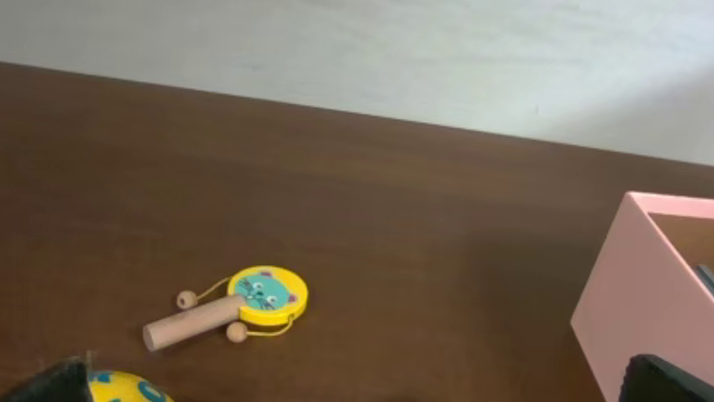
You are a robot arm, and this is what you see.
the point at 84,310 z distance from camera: 0.33 m
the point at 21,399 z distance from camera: 0.08 m
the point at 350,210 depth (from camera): 0.45 m
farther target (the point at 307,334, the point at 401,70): the point at 401,70
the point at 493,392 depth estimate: 0.31 m
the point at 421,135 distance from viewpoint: 0.59 m
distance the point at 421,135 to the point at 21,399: 0.54 m
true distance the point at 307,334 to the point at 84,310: 0.13 m
